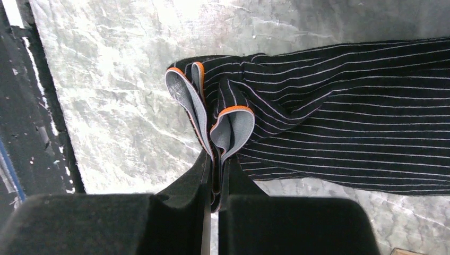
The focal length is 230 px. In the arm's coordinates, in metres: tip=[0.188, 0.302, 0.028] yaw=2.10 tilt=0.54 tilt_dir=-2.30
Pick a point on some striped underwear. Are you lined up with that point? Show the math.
Striped underwear: pixel (330, 113)
Going straight down, the gripper lands at: (226, 143)
Gap right in the image ≈ 0.064 m
Gap up in the image ≈ 0.030 m
Image right, in the arm's axes = (cos(yaw), sin(yaw)) = (cos(2.10), sin(2.10)) = (-0.505, 0.863)
Image up, in the arm's axes = (-sin(yaw), cos(yaw)) = (-0.863, -0.505)
Move = gap right * image right + gap up * image up = 0.064 * (-0.505, 0.863) + 0.030 * (-0.863, -0.505) = (-0.058, 0.040) m
Goal = tip + move = (0.188, 0.302) + (-0.058, 0.040) = (0.130, 0.342) m
Distance to move = sqrt((-0.058)^2 + 0.040^2) = 0.070 m
Lined up (within 0.02 m)? 0.070 >= 0.02, so no
